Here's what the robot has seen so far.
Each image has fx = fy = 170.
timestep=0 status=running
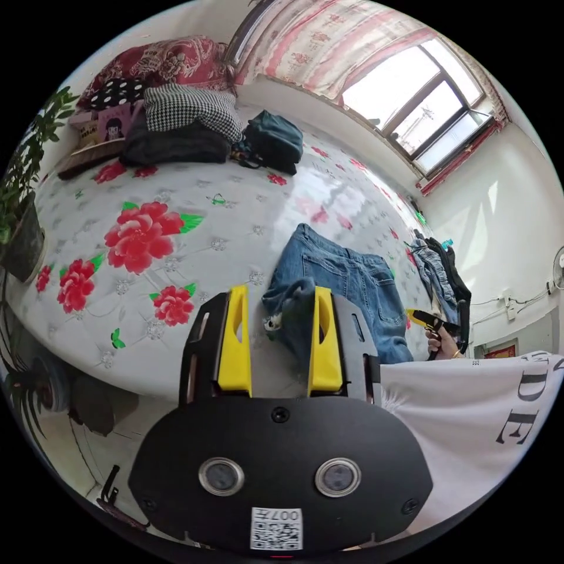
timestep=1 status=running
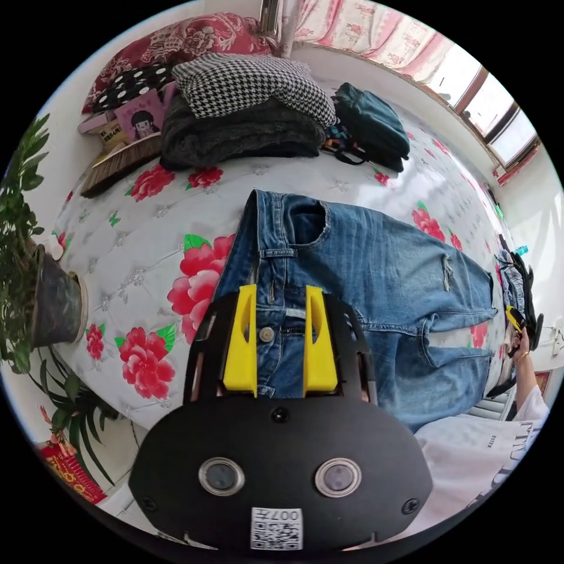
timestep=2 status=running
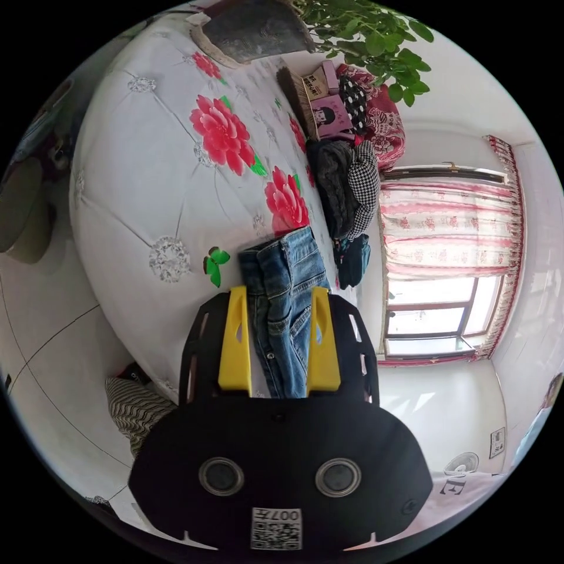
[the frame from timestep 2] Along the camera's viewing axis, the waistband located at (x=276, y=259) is 0.165 m out.
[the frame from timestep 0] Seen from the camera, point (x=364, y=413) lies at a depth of 0.045 m.
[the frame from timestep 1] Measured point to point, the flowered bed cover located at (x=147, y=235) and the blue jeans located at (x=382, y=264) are 0.499 m apart.
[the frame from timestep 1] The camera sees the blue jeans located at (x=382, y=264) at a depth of 0.293 m.
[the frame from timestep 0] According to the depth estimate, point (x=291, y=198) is 0.586 m from the camera.
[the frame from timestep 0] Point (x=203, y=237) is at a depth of 0.377 m.
